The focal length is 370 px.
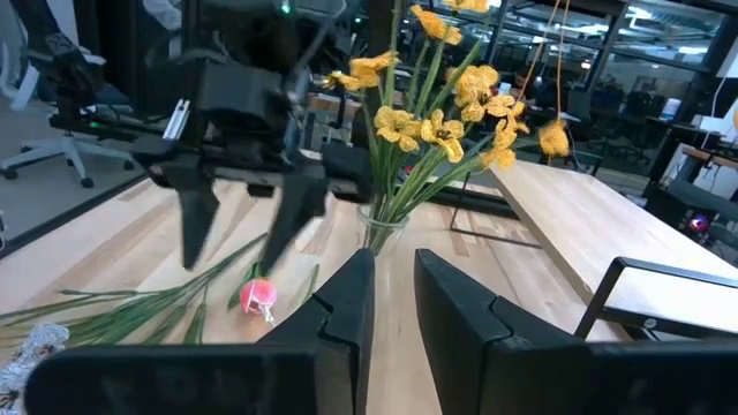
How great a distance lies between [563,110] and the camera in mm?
4145

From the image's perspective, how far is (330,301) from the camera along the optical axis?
0.073 meters

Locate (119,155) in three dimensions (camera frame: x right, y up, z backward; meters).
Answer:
(-1.973, 0.388, -2.963)

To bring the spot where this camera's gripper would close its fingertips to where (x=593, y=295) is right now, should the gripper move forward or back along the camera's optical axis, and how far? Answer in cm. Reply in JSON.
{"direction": "forward", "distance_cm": 14.9}

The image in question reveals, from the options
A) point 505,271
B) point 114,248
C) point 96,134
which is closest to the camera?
point 114,248

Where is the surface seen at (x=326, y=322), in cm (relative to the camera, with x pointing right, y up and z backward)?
(-0.7, -2.0, -6.5)

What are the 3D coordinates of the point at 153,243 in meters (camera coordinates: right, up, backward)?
(-0.266, -0.050, -0.465)

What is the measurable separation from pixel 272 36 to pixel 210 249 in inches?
12.18

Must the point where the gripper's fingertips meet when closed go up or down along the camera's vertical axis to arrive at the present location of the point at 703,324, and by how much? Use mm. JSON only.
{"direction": "down", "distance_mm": 63}

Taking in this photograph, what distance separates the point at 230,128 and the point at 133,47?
122.35 inches

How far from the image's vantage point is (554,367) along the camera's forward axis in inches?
1.60

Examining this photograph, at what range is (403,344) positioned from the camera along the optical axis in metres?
0.389

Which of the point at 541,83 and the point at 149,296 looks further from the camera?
the point at 541,83

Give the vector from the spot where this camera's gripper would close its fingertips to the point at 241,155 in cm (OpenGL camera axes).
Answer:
(-10.0, 5.3, -16.0)

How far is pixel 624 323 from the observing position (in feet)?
0.825

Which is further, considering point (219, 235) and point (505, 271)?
point (505, 271)

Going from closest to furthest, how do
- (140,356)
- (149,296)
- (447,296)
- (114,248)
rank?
(140,356), (447,296), (149,296), (114,248)

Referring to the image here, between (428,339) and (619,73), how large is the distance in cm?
512.0

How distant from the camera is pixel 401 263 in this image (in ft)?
1.766

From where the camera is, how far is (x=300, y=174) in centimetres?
26.6

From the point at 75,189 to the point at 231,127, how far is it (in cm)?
281.3

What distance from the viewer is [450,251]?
59.4 cm

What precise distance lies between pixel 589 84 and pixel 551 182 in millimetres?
4503

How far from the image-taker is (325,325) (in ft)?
0.208

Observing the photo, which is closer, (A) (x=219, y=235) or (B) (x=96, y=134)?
(A) (x=219, y=235)

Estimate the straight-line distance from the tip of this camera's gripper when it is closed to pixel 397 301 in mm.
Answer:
359

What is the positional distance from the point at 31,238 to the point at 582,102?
4735mm
